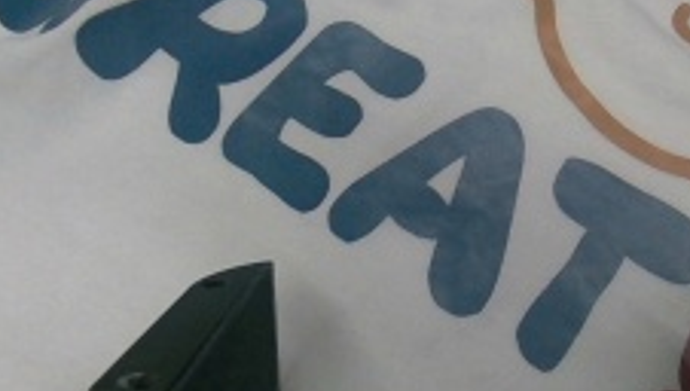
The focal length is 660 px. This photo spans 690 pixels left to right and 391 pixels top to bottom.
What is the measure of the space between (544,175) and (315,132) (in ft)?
0.134

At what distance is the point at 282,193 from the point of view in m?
0.116

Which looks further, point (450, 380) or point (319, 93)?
point (319, 93)

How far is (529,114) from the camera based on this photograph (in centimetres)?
11.7

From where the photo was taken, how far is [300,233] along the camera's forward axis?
0.112 meters

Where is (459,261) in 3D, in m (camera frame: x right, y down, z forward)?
(0.019, 0.011, 0.107)

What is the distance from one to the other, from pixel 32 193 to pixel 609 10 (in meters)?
0.110

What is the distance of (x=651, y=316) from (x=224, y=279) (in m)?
0.066

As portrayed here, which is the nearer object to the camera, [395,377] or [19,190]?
[395,377]

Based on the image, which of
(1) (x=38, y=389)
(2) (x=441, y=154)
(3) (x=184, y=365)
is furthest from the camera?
(2) (x=441, y=154)

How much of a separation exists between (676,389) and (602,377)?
0.037 ft

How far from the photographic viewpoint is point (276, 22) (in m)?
0.132

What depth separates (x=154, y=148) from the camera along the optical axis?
0.403ft

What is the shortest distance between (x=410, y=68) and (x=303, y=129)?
0.90 inches

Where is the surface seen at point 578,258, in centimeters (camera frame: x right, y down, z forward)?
(3.8, 1.0, 10.5)

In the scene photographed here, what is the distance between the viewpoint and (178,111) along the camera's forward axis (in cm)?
12.6

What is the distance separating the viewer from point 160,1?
0.136 metres

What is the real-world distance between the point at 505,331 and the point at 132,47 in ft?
0.283

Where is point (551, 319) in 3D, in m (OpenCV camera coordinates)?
(0.033, 0.019, 0.101)

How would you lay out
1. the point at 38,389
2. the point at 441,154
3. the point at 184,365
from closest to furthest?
the point at 184,365, the point at 38,389, the point at 441,154

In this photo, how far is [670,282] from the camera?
0.331 feet

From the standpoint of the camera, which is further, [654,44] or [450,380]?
[654,44]

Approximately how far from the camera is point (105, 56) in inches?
5.19
